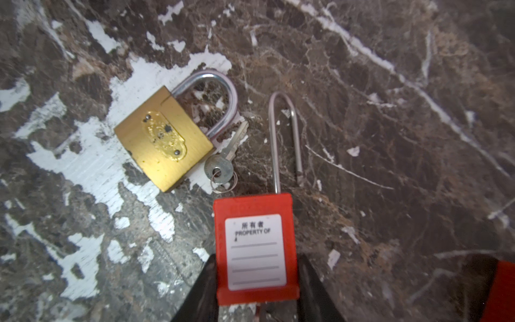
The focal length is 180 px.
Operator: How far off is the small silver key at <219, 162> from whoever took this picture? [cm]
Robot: 11.9
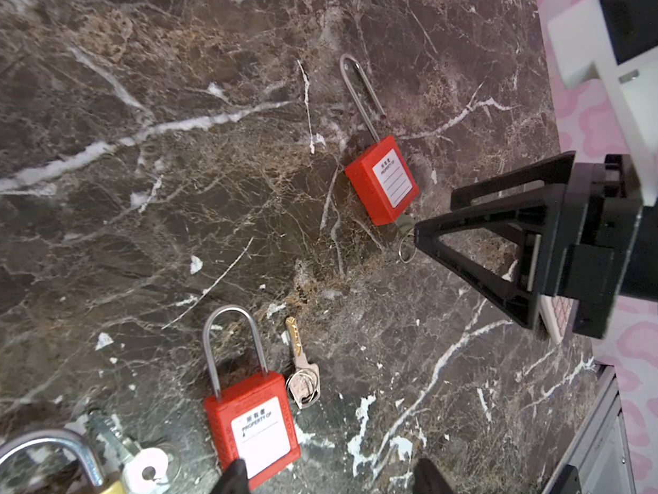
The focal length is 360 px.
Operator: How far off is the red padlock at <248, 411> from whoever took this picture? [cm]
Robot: 18.0
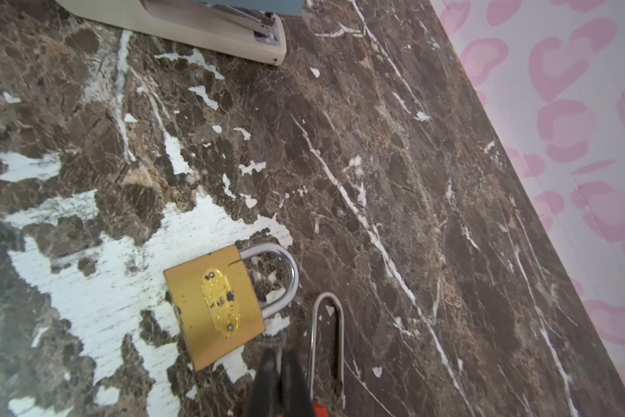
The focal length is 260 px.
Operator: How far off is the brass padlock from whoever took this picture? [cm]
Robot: 12.7
